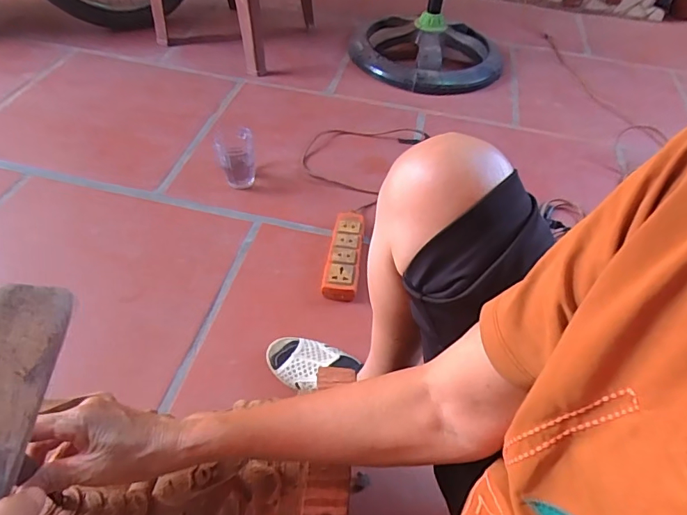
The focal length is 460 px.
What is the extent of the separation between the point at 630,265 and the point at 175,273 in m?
0.77

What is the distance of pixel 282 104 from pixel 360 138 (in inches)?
9.93

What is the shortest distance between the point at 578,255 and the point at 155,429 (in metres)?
0.34

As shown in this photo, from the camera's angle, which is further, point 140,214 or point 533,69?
point 533,69

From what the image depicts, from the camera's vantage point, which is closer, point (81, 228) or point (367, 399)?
point (367, 399)

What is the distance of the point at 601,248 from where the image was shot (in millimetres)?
251

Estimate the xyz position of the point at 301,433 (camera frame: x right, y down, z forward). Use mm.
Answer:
(-34, 142, 368)

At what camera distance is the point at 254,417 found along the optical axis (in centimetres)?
38.4

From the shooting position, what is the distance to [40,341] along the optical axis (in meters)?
0.31

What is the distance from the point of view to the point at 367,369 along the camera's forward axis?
1.777 ft

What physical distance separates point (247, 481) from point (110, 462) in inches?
5.17

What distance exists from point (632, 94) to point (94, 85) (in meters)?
1.56

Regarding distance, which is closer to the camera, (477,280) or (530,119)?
(477,280)

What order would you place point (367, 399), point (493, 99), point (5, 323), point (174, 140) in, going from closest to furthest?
point (5, 323), point (367, 399), point (174, 140), point (493, 99)

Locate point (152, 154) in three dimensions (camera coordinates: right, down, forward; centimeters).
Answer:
(-47.0, -25.3, 112.2)

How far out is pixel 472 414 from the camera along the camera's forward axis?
340mm

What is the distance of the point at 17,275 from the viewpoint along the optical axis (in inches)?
33.03

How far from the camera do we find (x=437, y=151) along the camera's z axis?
0.35 metres

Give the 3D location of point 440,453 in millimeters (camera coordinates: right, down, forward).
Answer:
(76, 154, 359)

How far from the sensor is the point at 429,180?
1.156 feet

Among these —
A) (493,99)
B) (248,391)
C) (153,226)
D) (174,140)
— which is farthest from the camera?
(493,99)

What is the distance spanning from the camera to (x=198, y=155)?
1055mm

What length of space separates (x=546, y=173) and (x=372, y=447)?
95.9 centimetres
